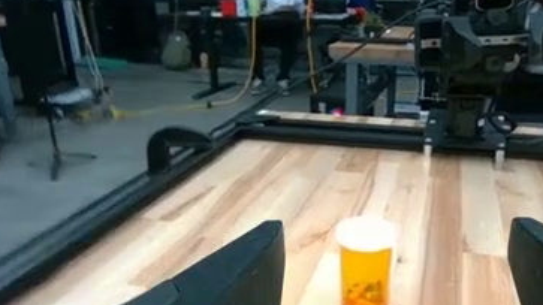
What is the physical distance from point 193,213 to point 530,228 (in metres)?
0.505

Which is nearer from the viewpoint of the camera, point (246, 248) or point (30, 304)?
point (246, 248)

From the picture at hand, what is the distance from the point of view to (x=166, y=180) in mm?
644

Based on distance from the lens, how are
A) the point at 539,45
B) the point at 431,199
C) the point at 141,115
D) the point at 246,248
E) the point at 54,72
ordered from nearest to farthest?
the point at 246,248 → the point at 539,45 → the point at 431,199 → the point at 54,72 → the point at 141,115

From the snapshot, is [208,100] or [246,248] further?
[208,100]

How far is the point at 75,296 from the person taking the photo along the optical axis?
0.431m

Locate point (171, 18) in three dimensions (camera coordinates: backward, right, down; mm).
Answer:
(-4576, -869, -1199)

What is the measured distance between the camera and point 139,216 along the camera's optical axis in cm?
57.1

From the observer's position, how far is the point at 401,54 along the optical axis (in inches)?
64.68

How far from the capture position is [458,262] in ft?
1.434

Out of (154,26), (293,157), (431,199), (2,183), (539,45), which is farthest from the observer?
(154,26)

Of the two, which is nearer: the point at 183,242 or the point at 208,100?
the point at 183,242

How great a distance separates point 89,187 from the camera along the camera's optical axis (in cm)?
304.1

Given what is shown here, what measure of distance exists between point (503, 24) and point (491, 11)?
0.021 metres

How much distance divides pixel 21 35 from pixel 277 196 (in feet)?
11.510

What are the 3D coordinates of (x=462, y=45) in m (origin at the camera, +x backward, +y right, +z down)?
(-0.506, 0.210, -0.118)

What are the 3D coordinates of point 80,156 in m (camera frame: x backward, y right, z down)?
(-3.563, -1.271, 0.027)

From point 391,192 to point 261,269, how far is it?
537 millimetres

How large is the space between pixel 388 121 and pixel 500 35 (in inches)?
14.17

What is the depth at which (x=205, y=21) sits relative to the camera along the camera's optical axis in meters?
4.229

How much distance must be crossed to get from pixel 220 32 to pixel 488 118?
3.760 metres

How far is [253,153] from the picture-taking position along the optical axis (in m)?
0.765

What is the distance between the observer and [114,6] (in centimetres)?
464.0
